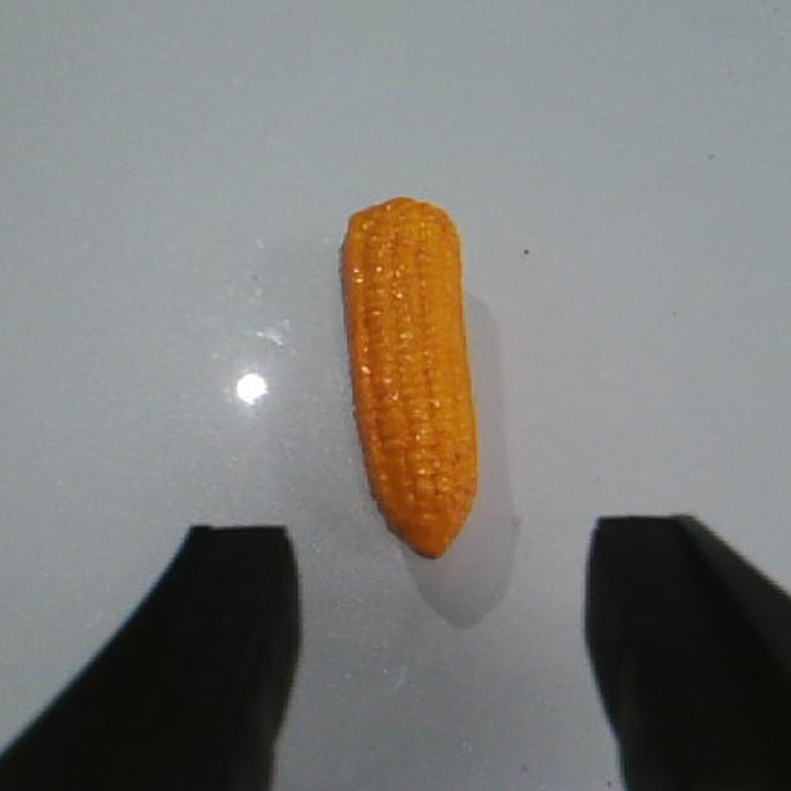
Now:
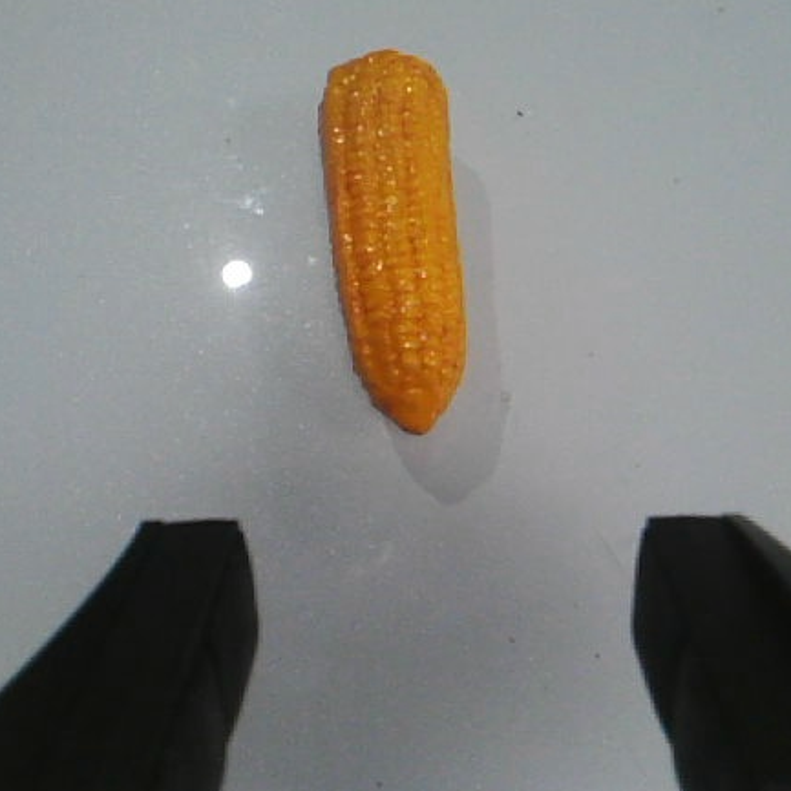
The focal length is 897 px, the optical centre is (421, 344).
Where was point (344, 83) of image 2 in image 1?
[363, 228]
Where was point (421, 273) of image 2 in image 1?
[434, 402]
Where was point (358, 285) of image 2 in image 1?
[376, 414]
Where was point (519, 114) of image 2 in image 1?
[525, 252]
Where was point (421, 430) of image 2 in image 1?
[434, 554]
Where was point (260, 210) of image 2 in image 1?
[282, 342]
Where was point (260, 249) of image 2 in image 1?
[282, 379]
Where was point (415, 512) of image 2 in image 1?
[430, 636]
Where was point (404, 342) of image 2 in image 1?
[419, 469]
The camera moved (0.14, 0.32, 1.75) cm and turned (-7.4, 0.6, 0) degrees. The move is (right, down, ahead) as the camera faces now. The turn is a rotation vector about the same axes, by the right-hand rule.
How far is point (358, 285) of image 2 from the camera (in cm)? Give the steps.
Same point in image 1: (376, 414)
Lens distortion: small
Without the rotation = (376, 414) rotated by (7.4, -0.6, 0) degrees = (367, 298)
Shift in y = 298 − 285 = 13 px
Pixels from centre = 298 − 344 = -46 px
Depth = (focal length × move down − pixels from centre × move ahead) ÷ shift = (897 × 0.32 − (-46) × 1.75) ÷ 13 = (287.04 − (-80.5)) ÷ 13 = 367.54 ÷ 13 = 28.3 cm
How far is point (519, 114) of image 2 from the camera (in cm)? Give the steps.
Same point in image 1: (525, 252)
Lens distortion: small
Without the rotation = (525, 252) rotated by (7.4, -0.6, 0) degrees = (518, 133)
Shift in y = 133 − 114 = 19 px
Pixels from centre = 133 − 344 = -211 px
Depth = (focal length × move down − pixels from centre × move ahead) ÷ shift = (897 × 0.32 − (-211) × 1.75) ÷ 19 = (287.04 − (-369.25)) ÷ 19 = 656.29 ÷ 19 = 34.5 cm
